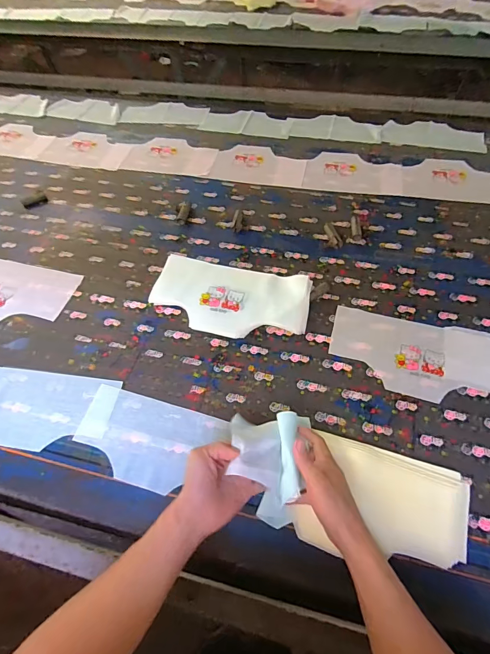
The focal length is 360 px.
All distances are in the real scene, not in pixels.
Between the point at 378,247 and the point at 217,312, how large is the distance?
396 millimetres

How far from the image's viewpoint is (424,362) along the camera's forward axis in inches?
24.90

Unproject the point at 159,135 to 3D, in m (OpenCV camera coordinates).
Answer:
(-0.266, -0.594, 1.105)

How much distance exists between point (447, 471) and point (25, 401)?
0.693 m

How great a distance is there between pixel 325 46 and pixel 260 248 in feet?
4.543

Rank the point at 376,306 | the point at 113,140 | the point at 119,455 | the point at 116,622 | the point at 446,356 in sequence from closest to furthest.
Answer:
the point at 116,622 → the point at 119,455 → the point at 446,356 → the point at 376,306 → the point at 113,140

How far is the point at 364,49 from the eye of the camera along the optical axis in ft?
5.101

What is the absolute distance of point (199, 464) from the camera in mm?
442

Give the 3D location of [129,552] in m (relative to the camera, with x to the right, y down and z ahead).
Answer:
(-0.131, 0.255, 0.403)

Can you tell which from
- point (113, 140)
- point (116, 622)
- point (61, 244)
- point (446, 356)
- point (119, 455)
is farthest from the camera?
point (113, 140)

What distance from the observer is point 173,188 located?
0.962 m

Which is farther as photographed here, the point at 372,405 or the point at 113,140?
the point at 113,140

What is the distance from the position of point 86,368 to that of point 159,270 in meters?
0.260

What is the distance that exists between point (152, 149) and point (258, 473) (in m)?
0.977

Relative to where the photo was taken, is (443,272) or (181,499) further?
(443,272)

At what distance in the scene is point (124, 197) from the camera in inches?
37.33

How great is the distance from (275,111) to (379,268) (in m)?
0.751

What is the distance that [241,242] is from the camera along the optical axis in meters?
0.826

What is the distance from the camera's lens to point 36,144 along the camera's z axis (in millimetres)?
1116

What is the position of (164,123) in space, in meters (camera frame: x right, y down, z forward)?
(-0.260, -0.657, 1.146)

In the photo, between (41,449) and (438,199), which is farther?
(438,199)

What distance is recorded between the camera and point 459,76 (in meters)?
1.528

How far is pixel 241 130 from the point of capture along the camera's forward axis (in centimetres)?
109.3
